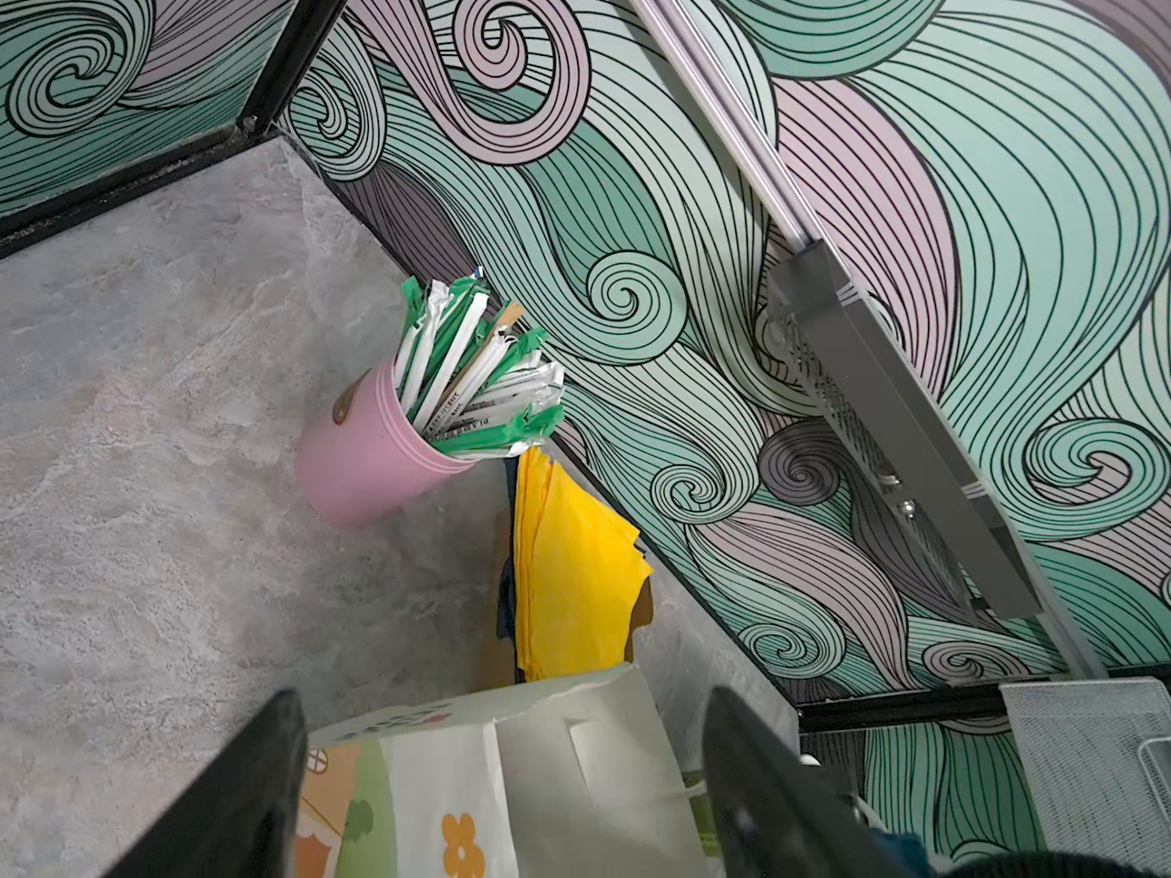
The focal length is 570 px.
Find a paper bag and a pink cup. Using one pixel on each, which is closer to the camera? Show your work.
Paper bag: at (503, 820), depth ≈ 21.1 cm
Pink cup: at (367, 463), depth ≈ 44.1 cm
Comparison: 21.1 < 44.1
Closer to the camera: paper bag
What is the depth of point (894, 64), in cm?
48.5
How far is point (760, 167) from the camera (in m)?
0.533
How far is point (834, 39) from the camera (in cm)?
48.8
